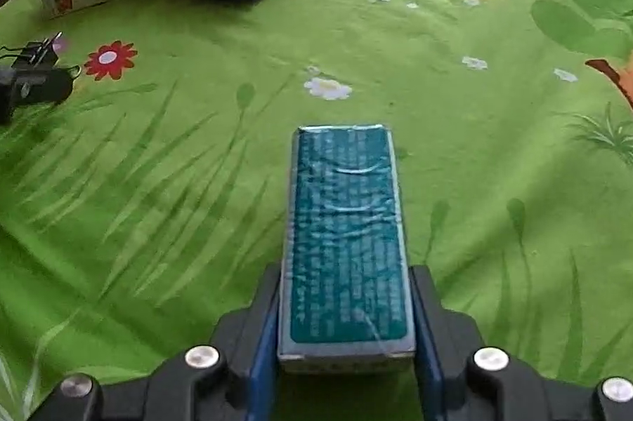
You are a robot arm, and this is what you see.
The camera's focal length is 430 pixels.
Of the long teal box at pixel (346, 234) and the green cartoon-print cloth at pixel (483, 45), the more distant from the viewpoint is the green cartoon-print cloth.
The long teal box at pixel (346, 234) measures 3 cm across.
